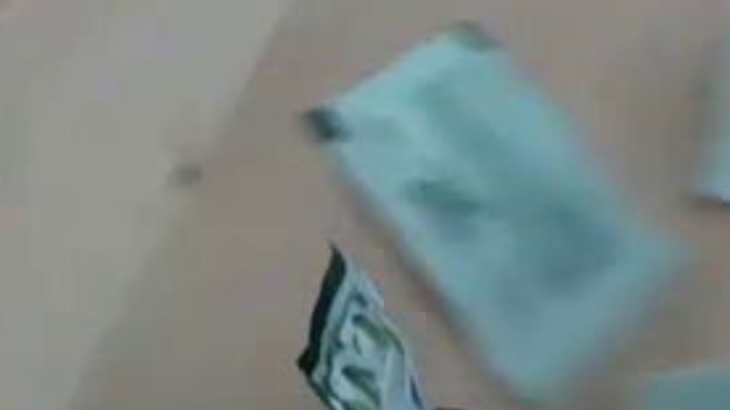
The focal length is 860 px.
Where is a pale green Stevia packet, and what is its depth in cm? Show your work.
Location: (453, 146)
Opposite edges: (385, 69), (613, 344)
Apparent span = sqrt((613 - 385)**2 + (344 - 69)**2) = 357 px
True span ~ 6.0 cm
Distance = focal length * true span / apparent span = 860 * 6.0 / 357 = 14.5 cm
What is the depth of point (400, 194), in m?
0.143
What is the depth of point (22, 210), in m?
0.146
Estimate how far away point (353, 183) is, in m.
0.146
